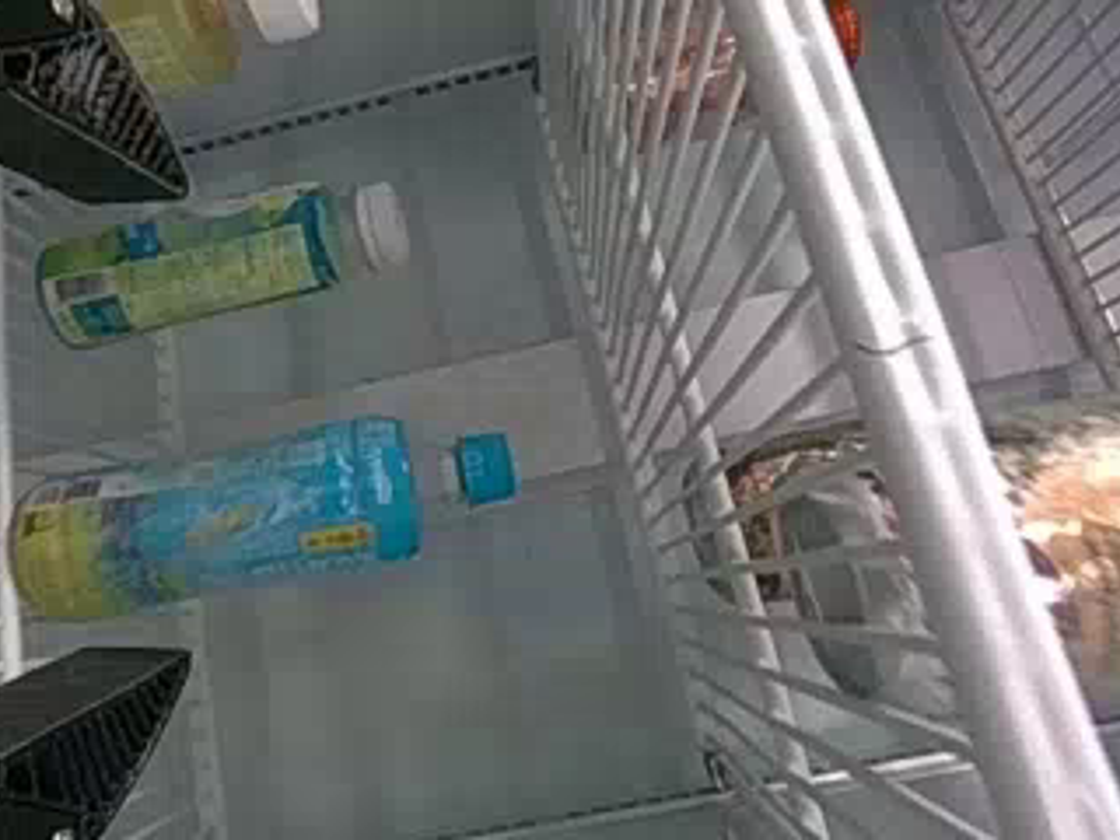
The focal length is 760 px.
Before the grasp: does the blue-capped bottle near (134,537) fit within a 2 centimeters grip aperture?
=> no
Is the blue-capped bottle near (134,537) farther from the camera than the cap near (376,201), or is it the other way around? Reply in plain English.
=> The cap, it's more distant.
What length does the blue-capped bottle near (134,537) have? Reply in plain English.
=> close to 20.5 centimeters
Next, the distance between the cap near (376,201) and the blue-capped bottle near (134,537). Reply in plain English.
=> About 18.7 centimeters, straight-line.
